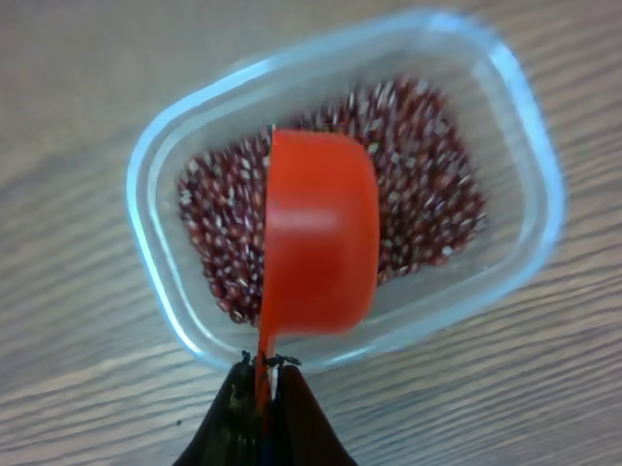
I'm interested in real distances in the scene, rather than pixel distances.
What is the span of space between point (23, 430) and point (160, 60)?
0.724 ft

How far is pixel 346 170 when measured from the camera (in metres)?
0.111

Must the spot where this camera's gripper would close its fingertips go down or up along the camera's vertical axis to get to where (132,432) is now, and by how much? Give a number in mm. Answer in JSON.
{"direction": "down", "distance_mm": 77}

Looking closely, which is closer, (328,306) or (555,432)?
(328,306)

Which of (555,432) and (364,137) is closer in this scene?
(364,137)

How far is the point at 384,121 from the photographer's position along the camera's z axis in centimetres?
20.1

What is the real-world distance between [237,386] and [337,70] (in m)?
0.140

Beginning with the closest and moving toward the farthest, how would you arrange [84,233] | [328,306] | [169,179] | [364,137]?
[328,306]
[169,179]
[364,137]
[84,233]

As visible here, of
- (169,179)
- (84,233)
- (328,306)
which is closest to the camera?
(328,306)

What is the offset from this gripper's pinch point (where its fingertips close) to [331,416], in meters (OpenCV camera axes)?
(0.019, 0.066, 0.138)

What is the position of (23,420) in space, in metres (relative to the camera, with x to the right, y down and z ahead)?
(-0.160, 0.105, 0.221)

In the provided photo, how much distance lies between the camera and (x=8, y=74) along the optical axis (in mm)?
221

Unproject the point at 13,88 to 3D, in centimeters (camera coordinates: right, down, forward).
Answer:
(-16.7, -8.1, 22.2)

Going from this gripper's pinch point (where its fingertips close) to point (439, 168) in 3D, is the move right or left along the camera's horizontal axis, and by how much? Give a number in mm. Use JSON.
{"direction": "right", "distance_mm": 68}

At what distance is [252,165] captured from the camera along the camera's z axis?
0.199 m

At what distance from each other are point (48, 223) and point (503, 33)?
0.273 meters

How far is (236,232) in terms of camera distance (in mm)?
196

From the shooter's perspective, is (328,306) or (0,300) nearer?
(328,306)

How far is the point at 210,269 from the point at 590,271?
0.205 m

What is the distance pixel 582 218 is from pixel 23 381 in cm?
32.2

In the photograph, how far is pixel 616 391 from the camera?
242 mm

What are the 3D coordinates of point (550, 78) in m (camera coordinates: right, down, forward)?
(0.131, -0.085, 0.241)

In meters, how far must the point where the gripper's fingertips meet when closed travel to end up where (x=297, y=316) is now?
0.018

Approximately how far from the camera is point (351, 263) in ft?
0.342

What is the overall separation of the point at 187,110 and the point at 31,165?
0.420 ft

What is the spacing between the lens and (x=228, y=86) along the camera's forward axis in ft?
0.515

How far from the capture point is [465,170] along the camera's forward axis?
0.654ft
